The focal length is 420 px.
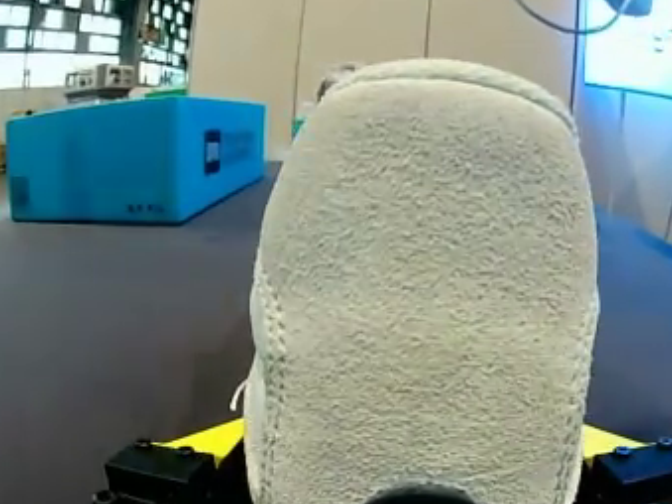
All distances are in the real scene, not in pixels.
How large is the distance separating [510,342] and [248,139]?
653 millimetres

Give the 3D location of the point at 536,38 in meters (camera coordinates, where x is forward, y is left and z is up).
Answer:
(1.833, -1.013, 1.153)

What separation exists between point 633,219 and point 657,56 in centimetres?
103.4

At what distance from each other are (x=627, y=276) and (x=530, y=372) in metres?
0.347

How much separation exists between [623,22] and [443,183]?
216.7 centimetres

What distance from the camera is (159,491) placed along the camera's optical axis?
7.3cm

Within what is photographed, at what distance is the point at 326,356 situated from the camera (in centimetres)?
7.7

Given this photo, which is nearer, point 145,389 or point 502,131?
point 502,131

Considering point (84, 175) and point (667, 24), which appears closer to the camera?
point (84, 175)

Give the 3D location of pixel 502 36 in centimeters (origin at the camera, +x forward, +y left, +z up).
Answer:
(190.2, -84.4, 116.7)

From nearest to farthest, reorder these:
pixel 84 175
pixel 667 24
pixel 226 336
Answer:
pixel 226 336
pixel 84 175
pixel 667 24

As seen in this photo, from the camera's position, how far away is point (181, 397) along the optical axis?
17.3 cm

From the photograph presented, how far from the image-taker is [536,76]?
1899 millimetres

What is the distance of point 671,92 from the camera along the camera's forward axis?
134.1 cm

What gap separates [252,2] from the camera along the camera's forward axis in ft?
7.735

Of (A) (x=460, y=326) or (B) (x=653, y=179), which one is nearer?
(A) (x=460, y=326)

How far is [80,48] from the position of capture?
14.398 feet

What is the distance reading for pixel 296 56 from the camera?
237.8 cm

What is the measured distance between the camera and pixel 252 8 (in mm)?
2371

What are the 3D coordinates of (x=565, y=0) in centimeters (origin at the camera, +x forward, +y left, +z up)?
(169.2, -115.6, 136.6)

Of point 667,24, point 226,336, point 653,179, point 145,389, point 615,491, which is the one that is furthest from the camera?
point 653,179

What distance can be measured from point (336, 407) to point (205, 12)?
3067 mm

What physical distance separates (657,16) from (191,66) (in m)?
2.818
